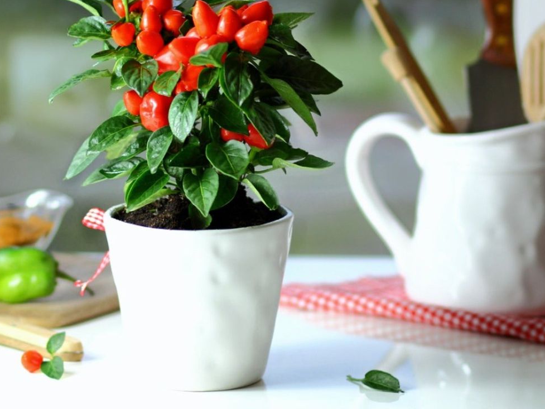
Does the white ceramic pot seen at x=198, y=299 have a width larger than 20 centimeters? Answer in JSON. Answer: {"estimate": false}
Is the green bell pepper seen at x=22, y=273 or the white ceramic pot seen at x=198, y=299 the nearer one? Answer in JSON. Answer: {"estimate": "white ceramic pot"}
Say how far the knife with wooden handle seen at x=498, y=34 is from the green bell pepper seen at x=22, y=273. Report lengths in centimetres. Answer in JSON. Answer: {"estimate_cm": 43.6}
